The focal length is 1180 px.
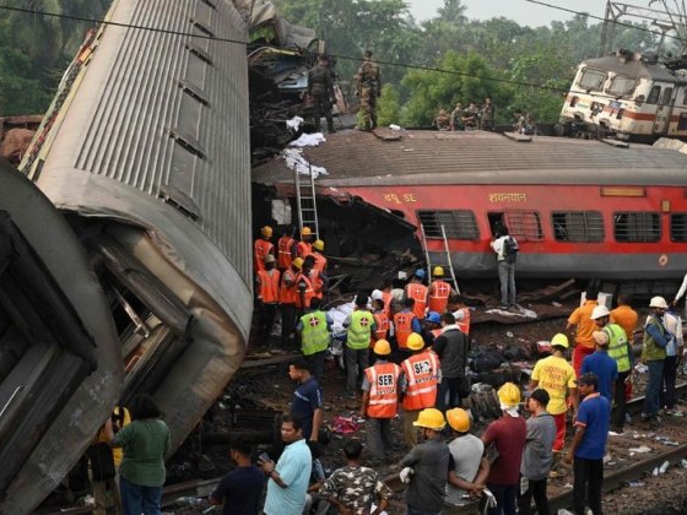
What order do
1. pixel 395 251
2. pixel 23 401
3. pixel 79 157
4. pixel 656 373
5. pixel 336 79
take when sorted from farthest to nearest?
pixel 336 79 > pixel 395 251 > pixel 656 373 > pixel 79 157 > pixel 23 401

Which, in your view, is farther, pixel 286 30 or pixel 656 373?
pixel 286 30

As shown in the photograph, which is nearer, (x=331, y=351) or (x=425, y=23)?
(x=331, y=351)

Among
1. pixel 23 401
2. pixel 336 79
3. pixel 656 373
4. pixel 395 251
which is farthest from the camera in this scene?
pixel 336 79

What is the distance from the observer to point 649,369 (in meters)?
13.1

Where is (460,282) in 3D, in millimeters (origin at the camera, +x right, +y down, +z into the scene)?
(1826, 392, 18348)

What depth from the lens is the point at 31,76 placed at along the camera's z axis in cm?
3748

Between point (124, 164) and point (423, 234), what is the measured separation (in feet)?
28.7

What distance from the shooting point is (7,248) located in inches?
233

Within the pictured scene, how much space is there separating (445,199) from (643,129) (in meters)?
7.26

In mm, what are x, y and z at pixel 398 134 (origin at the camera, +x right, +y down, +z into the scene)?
(950, -2146, 20486)

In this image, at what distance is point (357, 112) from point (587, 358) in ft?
63.3

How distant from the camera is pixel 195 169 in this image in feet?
34.7

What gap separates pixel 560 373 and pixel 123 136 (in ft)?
14.6

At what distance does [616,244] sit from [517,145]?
255 cm

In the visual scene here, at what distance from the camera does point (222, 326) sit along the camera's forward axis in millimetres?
8334

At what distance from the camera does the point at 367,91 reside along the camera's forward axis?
24829 millimetres

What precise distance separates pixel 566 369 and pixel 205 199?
362 cm

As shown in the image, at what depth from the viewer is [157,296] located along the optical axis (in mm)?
7990

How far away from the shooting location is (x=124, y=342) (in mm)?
8481

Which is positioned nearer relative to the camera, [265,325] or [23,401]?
[23,401]

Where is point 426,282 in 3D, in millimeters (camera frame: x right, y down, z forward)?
(1200, 364, 17049)

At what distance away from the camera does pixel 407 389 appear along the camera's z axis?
36.5 ft
